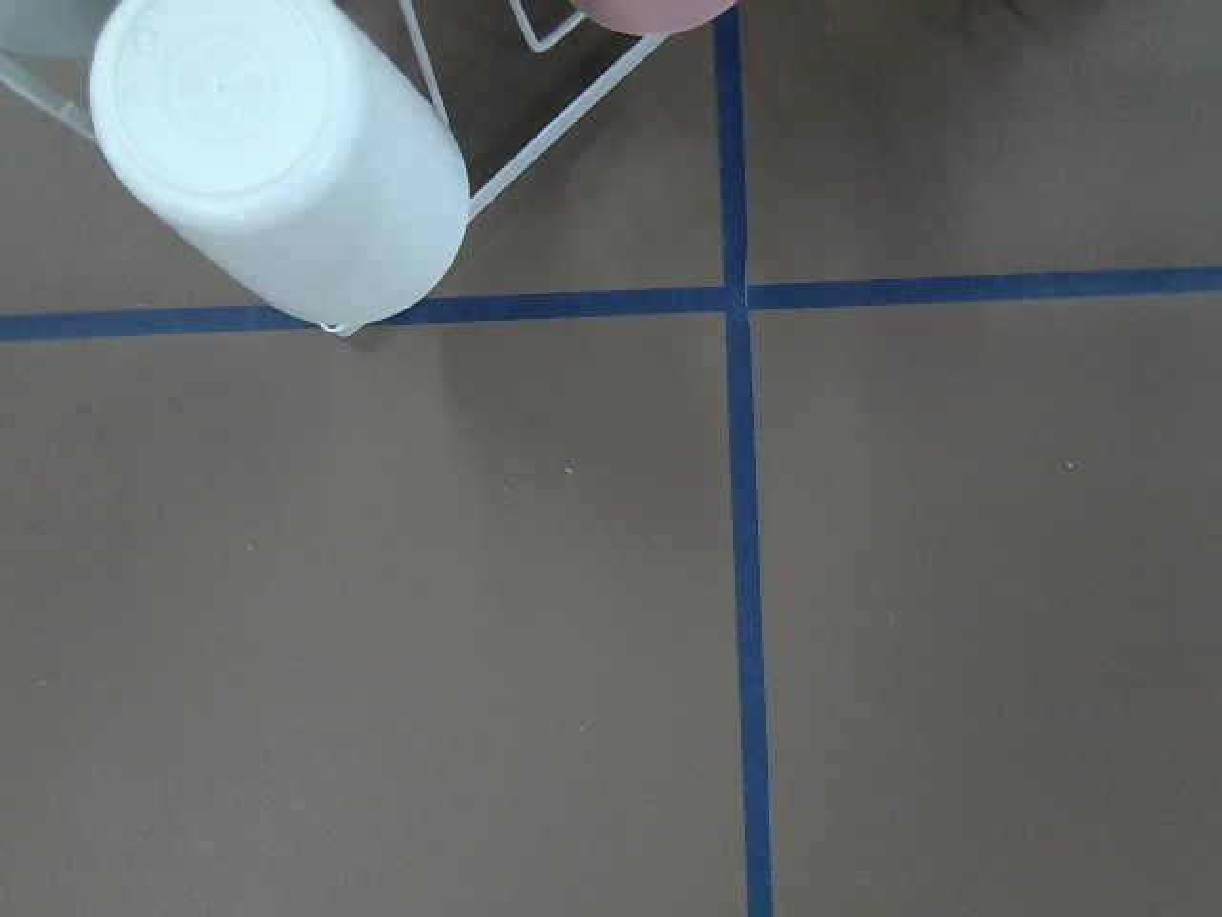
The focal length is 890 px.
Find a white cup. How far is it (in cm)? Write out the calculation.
Position in the image: (260, 125)
Opposite edges: (185, 237), (374, 48)
Apparent size = √((374 − 185)² + (237 − 48)²) = 267 px
Physical size ≈ 5.7 cm
Depth = focal length × physical size ÷ apparent size = 890 × 5.7 ÷ 267 = 19.0 cm
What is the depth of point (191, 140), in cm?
17.7
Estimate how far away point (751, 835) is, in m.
0.34
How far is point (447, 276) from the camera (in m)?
0.34
